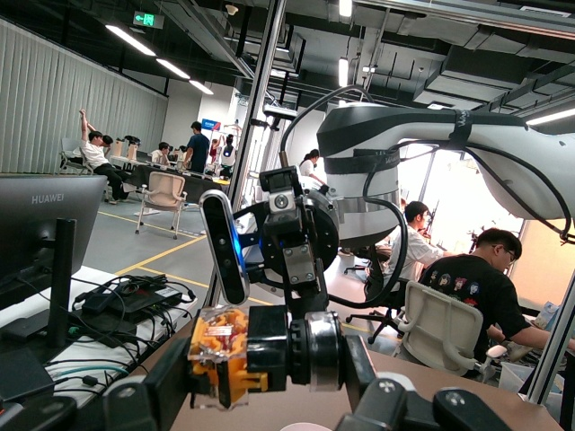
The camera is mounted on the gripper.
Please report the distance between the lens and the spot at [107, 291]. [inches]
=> From the viewpoint of this photo, the spot at [107, 291] is 42.8 in away.
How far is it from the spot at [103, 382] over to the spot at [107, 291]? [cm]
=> The straight-line distance between the spot at [103, 382] and the spot at [107, 291] is 38.1 cm.
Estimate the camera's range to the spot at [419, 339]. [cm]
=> The range from the camera to the spot at [419, 339] is 210.3 cm.
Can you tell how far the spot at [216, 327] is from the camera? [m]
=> The spot at [216, 327] sits 0.155 m from the camera.
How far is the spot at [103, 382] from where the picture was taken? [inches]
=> The spot at [103, 382] is at a depth of 30.3 in.
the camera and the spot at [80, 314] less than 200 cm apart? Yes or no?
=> yes
